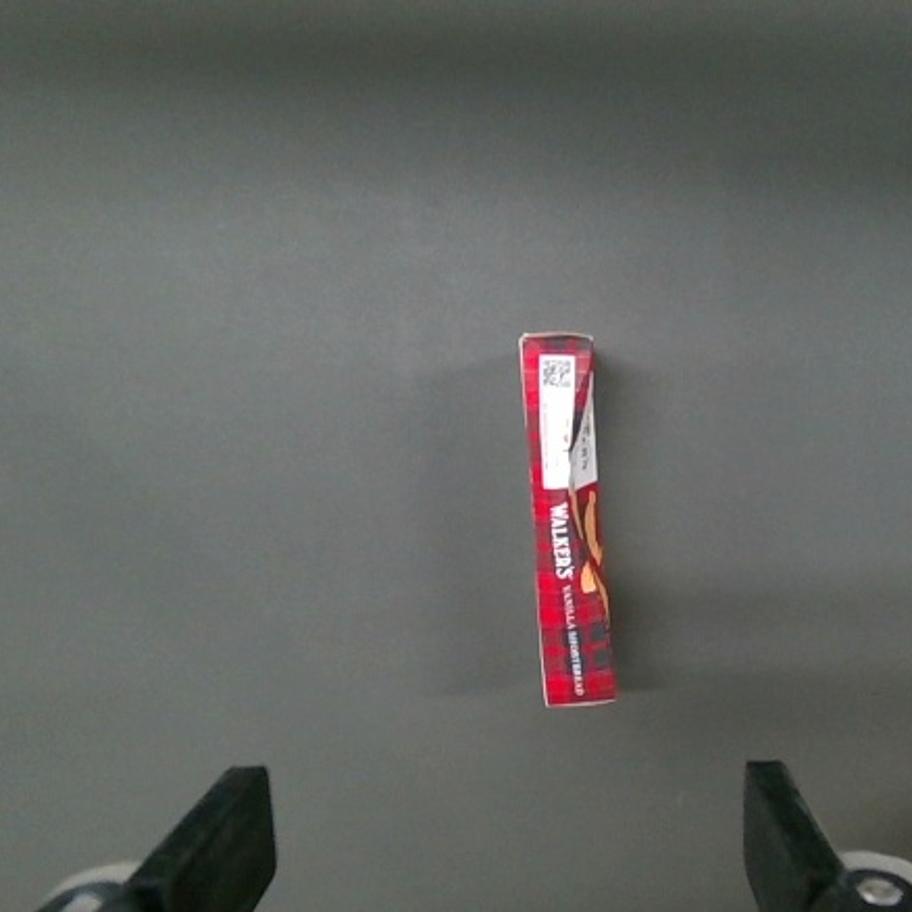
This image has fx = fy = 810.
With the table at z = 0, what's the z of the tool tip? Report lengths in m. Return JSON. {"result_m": 0.393}
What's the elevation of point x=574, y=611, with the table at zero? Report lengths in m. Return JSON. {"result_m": 0.106}
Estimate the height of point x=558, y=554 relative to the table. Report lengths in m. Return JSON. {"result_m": 0.105}
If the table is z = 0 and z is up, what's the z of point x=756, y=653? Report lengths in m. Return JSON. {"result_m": 0.000}
